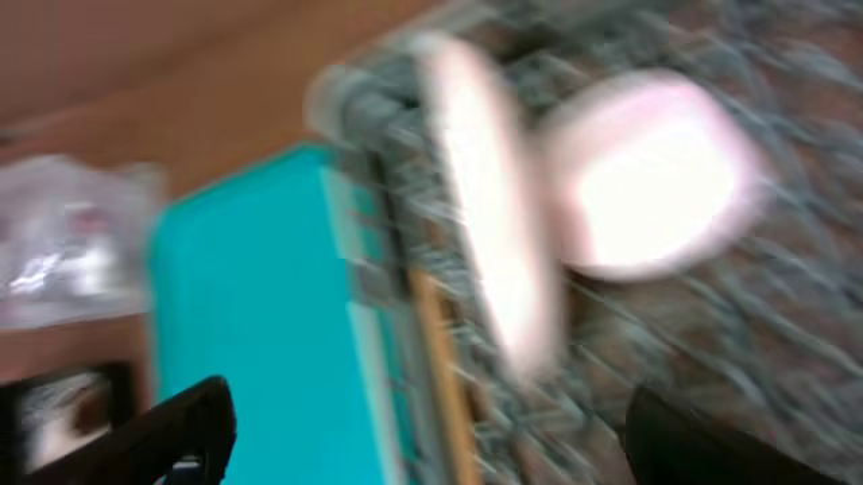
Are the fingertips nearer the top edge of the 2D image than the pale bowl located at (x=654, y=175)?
No.

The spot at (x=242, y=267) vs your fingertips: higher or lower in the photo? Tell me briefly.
In the photo, the spot at (x=242, y=267) appears higher than the fingertips.

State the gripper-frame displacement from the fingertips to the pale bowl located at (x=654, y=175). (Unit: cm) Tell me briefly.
Move 10.1 centimeters to the right, 1.7 centimeters up and 11.9 centimeters forward.

